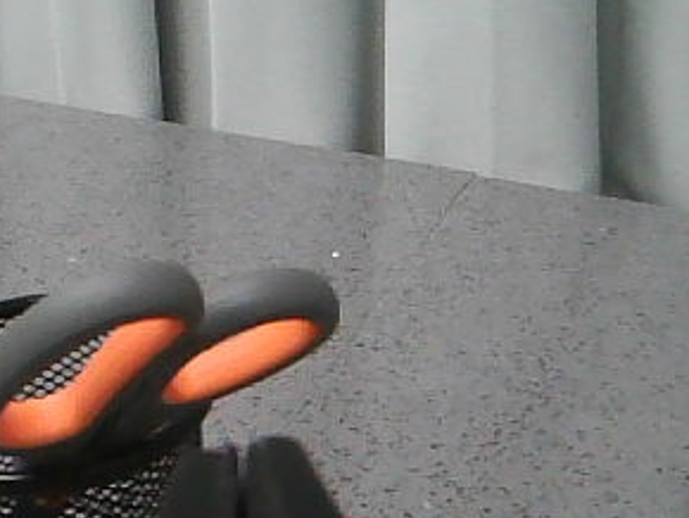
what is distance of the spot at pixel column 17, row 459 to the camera Looks like 25.0 centimeters.
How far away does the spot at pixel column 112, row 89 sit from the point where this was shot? Around 77.0 centimeters.
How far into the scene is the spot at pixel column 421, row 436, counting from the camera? Around 44.9 centimeters.
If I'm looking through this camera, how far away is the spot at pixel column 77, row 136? The depth is 72.5 centimeters.
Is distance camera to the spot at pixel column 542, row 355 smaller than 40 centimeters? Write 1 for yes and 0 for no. 0
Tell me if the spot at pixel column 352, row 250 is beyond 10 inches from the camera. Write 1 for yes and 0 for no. 1
